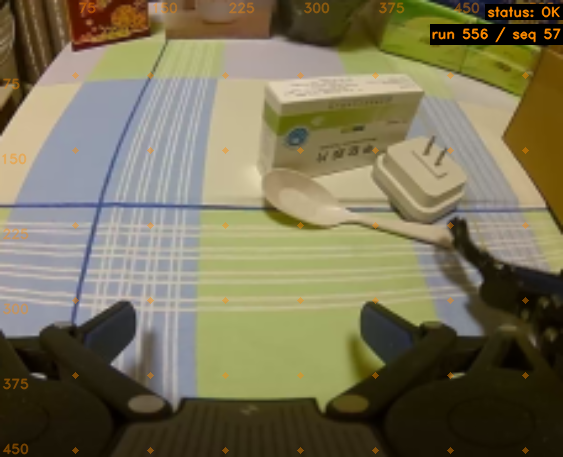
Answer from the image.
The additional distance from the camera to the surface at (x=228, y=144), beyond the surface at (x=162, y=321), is 9 cm.
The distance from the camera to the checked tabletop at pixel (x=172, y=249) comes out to 20 cm.
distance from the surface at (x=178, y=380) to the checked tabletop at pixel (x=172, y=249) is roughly 8 cm
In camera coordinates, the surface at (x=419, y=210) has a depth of 23 cm.
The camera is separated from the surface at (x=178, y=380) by 15 cm.
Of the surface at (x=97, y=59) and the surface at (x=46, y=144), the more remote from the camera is the surface at (x=97, y=59).
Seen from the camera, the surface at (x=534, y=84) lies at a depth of 27 cm.
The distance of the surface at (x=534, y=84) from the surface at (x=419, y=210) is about 22 cm.
